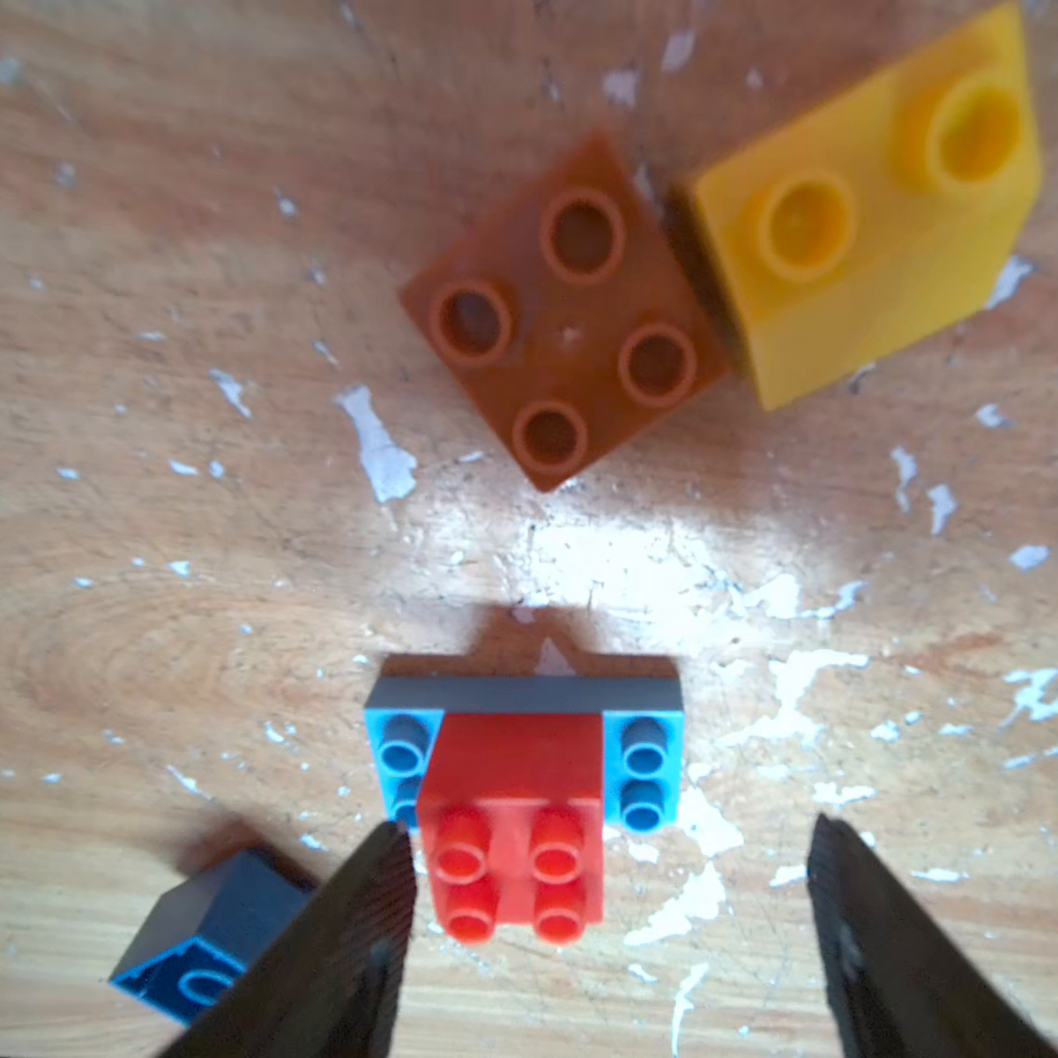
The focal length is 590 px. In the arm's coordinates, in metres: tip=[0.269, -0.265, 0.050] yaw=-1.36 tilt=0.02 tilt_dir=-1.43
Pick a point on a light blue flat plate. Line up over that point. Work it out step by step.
Light blue flat plate: at (640, 771)
Spot straight below the gripper: (601, 776)
Offset right in the image ≈ 0.008 m
Offset up in the image ≈ -0.008 m
Image right, in the arm's axes = (cos(yaw), sin(yaw)) = (cos(-1.36), sin(-1.36)) = (0.209, -0.978)
Image up, in the arm's axes = (-sin(yaw), cos(yaw)) = (0.978, 0.209)
Move = offset right × image right + offset up × image up = 0.008 × (0.209, -0.978) + (-0.008) × (0.978, 0.209) = (-0.006, -0.009) m
New position = tip + move = (0.269, -0.265) + (-0.006, -0.009) = (0.263, -0.274) m
Distance to move = √((-0.006)² + (-0.009)²) = 0.011 m
Lined up already (within 0.02 m)? 0.011 < 0.02, so yes
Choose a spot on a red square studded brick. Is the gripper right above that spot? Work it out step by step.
Red square studded brick: at (512, 825)
Spot straight below the gripper: (601, 776)
Offset right in the image ≈ -0.015 m
Offset up in the image ≈ -0.004 m
Image right, in the arm's axes = (cos(yaw), sin(yaw)) = (cos(-1.36), sin(-1.36)) = (0.209, -0.978)
Image up, in the arm's axes = (-sin(yaw), cos(yaw)) = (0.978, 0.209)
Move = offset right × image right + offset up × image up = -0.015 × (0.209, -0.978) + (-0.004) × (0.978, 0.209) = (-0.007, 0.014) m
New position = tip + move = (0.269, -0.265) + (-0.007, 0.014) = (0.262, -0.251) m
Distance to move = √((-0.007)² + 0.014²) = 0.016 m
Lined up (within 0.02 m)? 0.016 < 0.02, so yes
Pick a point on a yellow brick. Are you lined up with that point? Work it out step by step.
Yellow brick: at (875, 238)
Spot straight below the gripper: (601, 776)
Offset right in the image ≈ 0.029 m
Offset up in the image ≈ 0.084 m
Image right, in the arm's axes = (cos(yaw), sin(yaw)) = (cos(-1.36), sin(-1.36)) = (0.209, -0.978)
Image up, in the arm's axes = (-sin(yaw), cos(yaw)) = (0.978, 0.209)
Move = offset right × image right + offset up × image up = 0.029 × (0.209, -0.978) + 0.084 × (0.978, 0.209) = (0.088, -0.011) m
New position = tip + move = (0.269, -0.265) + (0.088, -0.011) = (0.357, -0.276) m
Distance to move = √(0.088² + (-0.011)²) = 0.089 m
Lined up (within 0.02 m)? 0.089 ≥ 0.02, so no
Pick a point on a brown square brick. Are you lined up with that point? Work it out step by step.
Brown square brick: at (563, 322)
Spot straight below the gripper: (601, 776)
Offset right in the image ≈ -0.004 m
Offset up in the image ≈ 0.075 m
Image right, in the arm's axes = (cos(yaw), sin(yaw)) = (cos(-1.36), sin(-1.36)) = (0.209, -0.978)
Image up, in the arm's axes = (-sin(yaw), cos(yaw)) = (0.978, 0.209)
Move = offset right × image right + offset up × image up = -0.004 × (0.209, -0.978) + 0.075 × (0.978, 0.209) = (0.073, 0.020) m
New position = tip + move = (0.269, -0.265) + (0.073, 0.020) = (0.342, -0.245) m
Distance to move = √(0.073² + 0.020²) = 0.076 m
Lined up (within 0.02 m)? 0.076 ≥ 0.02, so no
